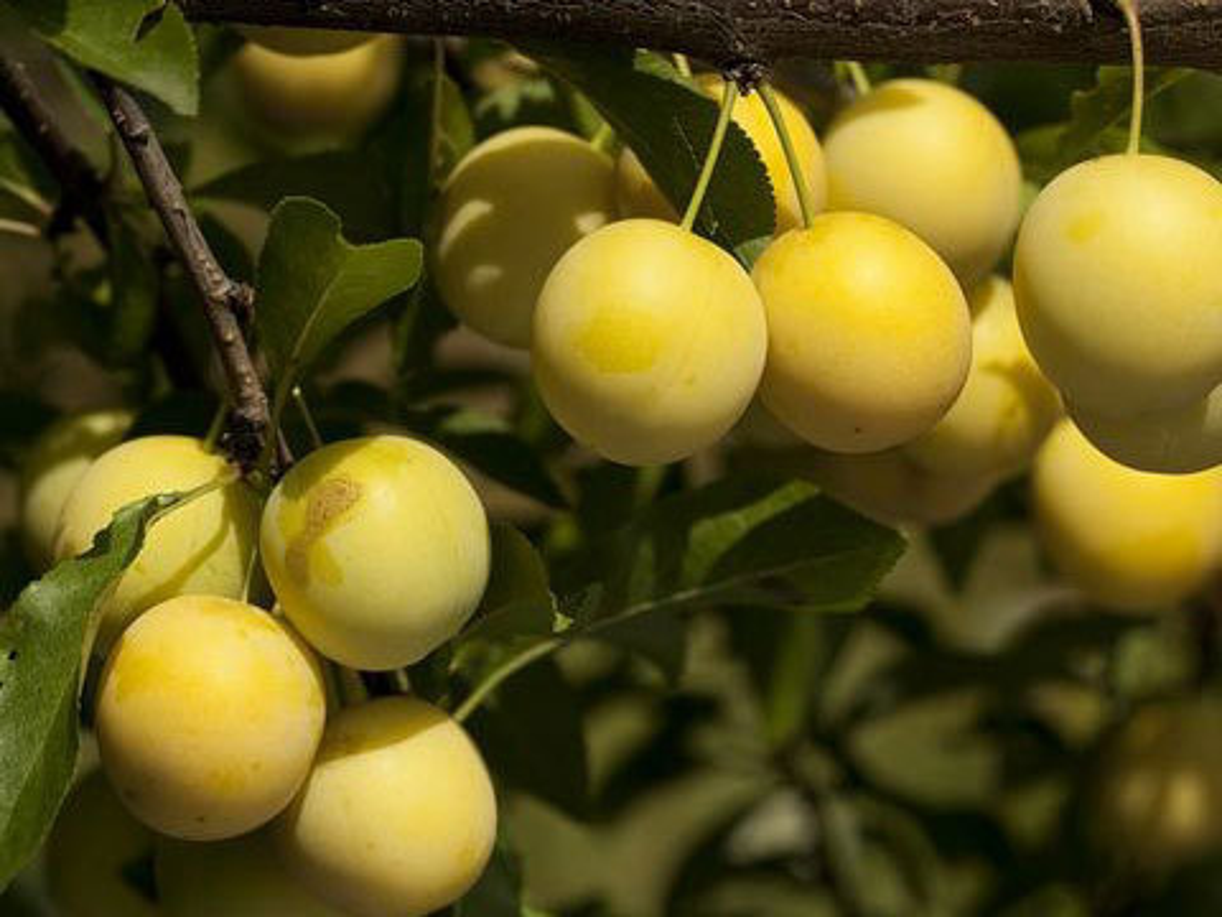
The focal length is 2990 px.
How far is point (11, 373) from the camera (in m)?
0.499
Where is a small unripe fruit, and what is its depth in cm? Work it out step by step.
Pixel: (647, 342)
Edges: (645, 464), (650, 220)
Apparent span = sqrt((650 - 645)^2 + (464 - 220)^2) = 244 px
Actual span ≈ 2.8 cm
Distance from the camera = focal length * actual span / apparent span = 2990 * 2.8 / 244 = 34.3 cm
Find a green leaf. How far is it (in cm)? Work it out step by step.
Pixel: (747, 551)
Edges: (607, 561), (902, 543)
Apparent span = sqrt((902 - 607)^2 + (561 - 543)^2) = 296 px
Actual span ≈ 4.1 cm
Distance from the camera = focal length * actual span / apparent span = 2990 * 4.1 / 296 = 41.4 cm
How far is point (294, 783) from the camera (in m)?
0.347
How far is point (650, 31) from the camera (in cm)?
36.1
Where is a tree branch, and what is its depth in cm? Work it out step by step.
Pixel: (197, 268)
Edges: (95, 75), (258, 457)
Apparent span = sqrt((258 - 95)^2 + (457 - 75)^2) = 415 px
Actual span ≈ 5.0 cm
Distance from the camera = focal length * actual span / apparent span = 2990 * 5.0 / 415 = 36.0 cm
